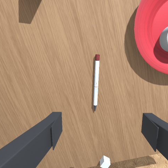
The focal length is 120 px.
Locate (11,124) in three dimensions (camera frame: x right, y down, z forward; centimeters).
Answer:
(-19.6, 10.8, 32.8)

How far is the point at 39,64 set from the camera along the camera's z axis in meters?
0.284

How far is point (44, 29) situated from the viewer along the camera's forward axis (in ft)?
0.869

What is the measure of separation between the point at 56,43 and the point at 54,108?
0.524 feet

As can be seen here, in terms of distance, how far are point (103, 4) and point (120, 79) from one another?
16.8 cm

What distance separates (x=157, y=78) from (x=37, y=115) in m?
0.315

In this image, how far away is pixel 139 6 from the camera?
22.0 centimetres

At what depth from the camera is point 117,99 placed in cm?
28.7

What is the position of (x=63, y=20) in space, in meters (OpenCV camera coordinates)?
(-0.044, -0.138, 0.257)

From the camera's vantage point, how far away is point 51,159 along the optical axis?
344mm

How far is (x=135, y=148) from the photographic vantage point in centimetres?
31.3

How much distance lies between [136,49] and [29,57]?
0.249m

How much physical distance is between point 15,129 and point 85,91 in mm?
220

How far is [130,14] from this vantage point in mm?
242

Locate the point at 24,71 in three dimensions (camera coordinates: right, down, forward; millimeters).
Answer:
(-143, -29, 291)

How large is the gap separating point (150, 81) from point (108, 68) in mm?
107

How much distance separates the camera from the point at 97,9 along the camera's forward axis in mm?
246

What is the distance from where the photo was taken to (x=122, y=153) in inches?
12.63
